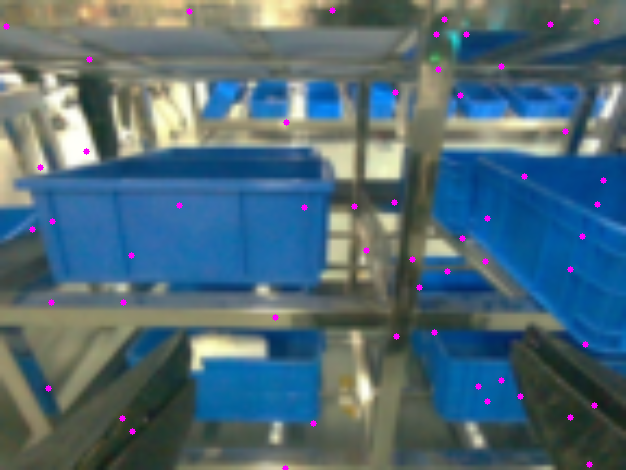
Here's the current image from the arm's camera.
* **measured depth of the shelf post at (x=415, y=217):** 0.50 metres
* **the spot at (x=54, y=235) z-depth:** 0.59 metres
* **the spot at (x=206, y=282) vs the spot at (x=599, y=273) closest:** the spot at (x=599, y=273)
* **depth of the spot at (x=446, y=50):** 0.40 metres
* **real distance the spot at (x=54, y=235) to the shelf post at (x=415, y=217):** 0.52 metres
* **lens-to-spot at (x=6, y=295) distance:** 0.61 metres
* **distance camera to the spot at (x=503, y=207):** 0.69 metres
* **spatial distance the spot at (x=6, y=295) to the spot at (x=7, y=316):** 0.04 metres
